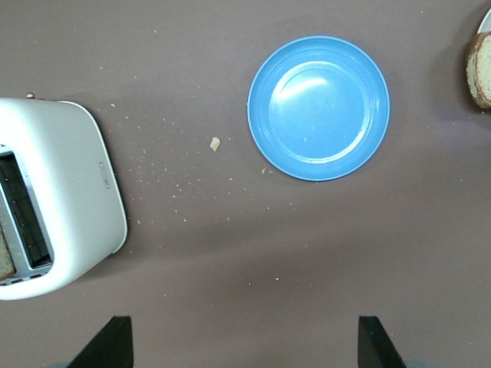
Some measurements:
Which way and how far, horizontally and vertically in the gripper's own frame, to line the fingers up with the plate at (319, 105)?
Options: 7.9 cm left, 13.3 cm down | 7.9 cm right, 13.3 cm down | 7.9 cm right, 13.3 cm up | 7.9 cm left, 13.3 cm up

7.9 cm right, 13.3 cm up

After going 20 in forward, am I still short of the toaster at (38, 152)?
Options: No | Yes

No

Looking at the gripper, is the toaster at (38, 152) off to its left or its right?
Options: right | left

left

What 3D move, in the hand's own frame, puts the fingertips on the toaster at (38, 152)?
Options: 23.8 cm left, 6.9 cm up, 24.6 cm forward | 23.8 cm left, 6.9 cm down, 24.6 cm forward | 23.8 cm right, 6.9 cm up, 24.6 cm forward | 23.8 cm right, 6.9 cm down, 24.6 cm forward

23.8 cm left, 6.9 cm up, 24.6 cm forward

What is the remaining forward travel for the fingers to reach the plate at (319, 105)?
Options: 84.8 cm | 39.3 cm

39.3 cm

